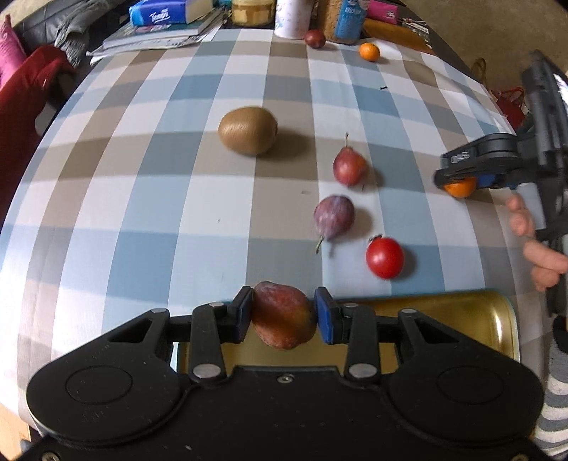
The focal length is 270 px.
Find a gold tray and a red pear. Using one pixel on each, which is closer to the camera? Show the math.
Gold tray: pixel (462, 319), depth ≈ 21.1 cm
Red pear: pixel (282, 317), depth ≈ 13.1 cm
Depths: 13.1 < 21.1
Closer to the camera: red pear
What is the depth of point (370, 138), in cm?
29.8
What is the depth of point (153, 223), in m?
0.227
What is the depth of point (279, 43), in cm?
39.1
